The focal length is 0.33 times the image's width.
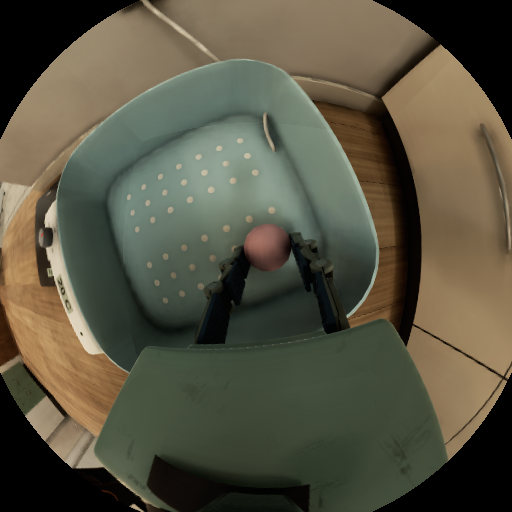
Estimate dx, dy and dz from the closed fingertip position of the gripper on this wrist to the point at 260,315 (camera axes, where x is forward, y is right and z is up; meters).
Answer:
(0.026, -0.008, -0.070)

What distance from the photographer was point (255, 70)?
110 mm

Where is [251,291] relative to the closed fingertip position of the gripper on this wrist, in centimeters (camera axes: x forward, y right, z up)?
(6.5, -2.0, -4.9)

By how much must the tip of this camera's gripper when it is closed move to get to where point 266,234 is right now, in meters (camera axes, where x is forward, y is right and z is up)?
(-0.009, -0.003, 0.022)

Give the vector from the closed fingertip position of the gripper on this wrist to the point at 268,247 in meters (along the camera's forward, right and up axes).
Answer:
(-0.012, -0.002, 0.009)

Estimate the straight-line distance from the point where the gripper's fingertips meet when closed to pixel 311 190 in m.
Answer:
0.107

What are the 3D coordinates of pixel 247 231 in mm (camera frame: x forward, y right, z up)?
(227, -11, 33)

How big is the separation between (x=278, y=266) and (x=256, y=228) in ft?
0.147

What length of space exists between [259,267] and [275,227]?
0.142 ft

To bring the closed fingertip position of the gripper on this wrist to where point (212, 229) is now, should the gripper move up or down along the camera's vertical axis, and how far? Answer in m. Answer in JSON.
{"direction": "up", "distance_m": 0.037}

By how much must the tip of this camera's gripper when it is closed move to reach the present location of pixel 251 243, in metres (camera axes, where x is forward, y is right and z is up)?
(-0.005, -0.018, 0.013)

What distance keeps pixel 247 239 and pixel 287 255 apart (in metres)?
0.044

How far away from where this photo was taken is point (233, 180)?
0.217 metres

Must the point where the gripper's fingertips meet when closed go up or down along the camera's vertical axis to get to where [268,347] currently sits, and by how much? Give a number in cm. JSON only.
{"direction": "down", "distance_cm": 2.5}

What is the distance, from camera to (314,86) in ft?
0.640

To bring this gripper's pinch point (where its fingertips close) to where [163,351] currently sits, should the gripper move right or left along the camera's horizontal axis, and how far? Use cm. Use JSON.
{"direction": "left", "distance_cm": 4.8}

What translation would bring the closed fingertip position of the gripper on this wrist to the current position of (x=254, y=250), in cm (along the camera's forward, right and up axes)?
(-0.7, -1.5, 0.7)

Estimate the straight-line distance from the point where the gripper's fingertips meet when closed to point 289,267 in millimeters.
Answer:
74

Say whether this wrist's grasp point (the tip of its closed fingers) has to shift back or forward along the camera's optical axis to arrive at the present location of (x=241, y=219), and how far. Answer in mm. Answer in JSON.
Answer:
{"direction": "forward", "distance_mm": 55}

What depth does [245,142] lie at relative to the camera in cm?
21.4
